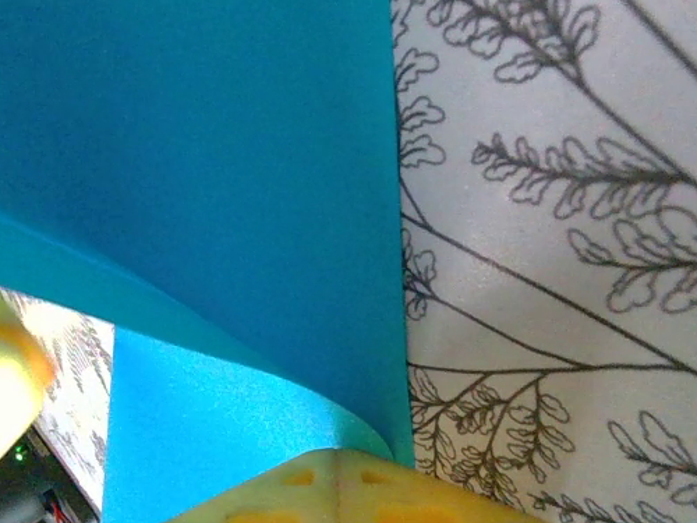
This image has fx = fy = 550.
measured depth of the spot at pixel x=195, y=519 (centimeters):
6.7
deeper of the spot at pixel x=190, y=493 and the spot at pixel x=487, y=350:
spot at pixel x=190, y=493
the spot at pixel x=535, y=467 depth (centimeters):
6.2
the spot at pixel x=333, y=265 depth (from camera) (centimeters):
6.8
